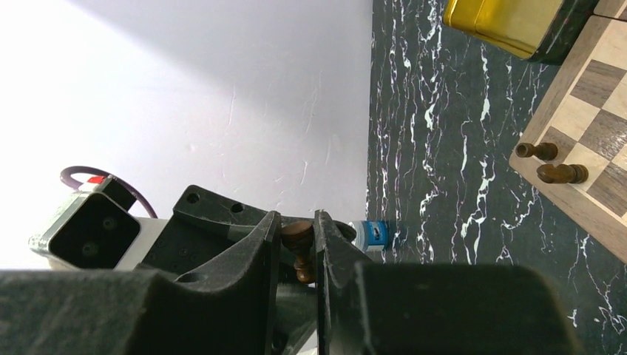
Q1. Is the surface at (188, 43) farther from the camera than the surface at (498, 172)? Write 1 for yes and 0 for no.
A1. 1

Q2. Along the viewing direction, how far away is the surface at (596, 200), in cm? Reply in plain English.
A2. The camera sees the surface at (596, 200) at a depth of 25.1 cm.

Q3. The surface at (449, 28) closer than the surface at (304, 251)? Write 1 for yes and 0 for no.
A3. 0

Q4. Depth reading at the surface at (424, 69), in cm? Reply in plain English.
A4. Along the camera's viewing axis, the surface at (424, 69) is 54.4 cm out.

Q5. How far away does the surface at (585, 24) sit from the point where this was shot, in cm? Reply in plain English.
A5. From where the picture was taken, the surface at (585, 24) is about 26.2 cm away.

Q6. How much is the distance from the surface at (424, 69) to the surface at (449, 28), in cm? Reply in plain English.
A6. The Euclidean distance from the surface at (424, 69) to the surface at (449, 28) measures 7.9 cm.

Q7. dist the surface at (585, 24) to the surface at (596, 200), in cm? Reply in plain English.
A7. Between the surface at (585, 24) and the surface at (596, 200), the distance is 14.5 cm.

